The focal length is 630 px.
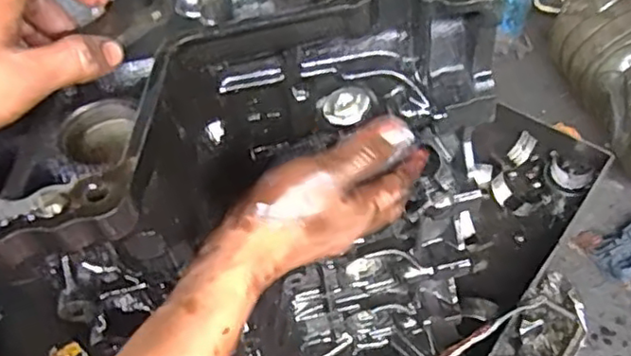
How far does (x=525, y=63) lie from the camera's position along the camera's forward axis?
3.388 feet

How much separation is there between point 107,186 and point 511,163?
707 millimetres

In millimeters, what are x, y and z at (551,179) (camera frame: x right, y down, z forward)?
(334, 1, 864)

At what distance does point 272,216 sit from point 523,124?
2.120ft

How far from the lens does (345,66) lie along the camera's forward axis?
1.371 ft

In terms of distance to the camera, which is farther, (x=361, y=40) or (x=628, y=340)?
(x=628, y=340)

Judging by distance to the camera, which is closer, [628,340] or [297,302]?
[297,302]

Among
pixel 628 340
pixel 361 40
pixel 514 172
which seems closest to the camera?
pixel 361 40

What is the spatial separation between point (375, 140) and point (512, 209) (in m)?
0.52

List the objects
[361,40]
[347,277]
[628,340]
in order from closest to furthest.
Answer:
[361,40] < [347,277] < [628,340]

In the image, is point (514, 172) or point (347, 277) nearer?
point (347, 277)

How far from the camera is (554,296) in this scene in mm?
727

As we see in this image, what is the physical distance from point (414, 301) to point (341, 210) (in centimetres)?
32.6

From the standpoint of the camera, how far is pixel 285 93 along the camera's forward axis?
0.42m

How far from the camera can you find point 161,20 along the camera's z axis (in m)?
0.41

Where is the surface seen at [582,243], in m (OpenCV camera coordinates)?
(0.362, 0.088, 0.813)

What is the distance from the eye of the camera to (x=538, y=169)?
87.9 cm

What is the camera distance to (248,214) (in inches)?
14.32

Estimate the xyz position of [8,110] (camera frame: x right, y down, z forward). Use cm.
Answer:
(-14.6, -3.1, 33.6)

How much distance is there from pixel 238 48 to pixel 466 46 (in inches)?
5.88

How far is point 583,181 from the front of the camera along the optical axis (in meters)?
0.87

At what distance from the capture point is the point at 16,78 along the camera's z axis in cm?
33.6

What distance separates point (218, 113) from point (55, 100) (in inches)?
3.57
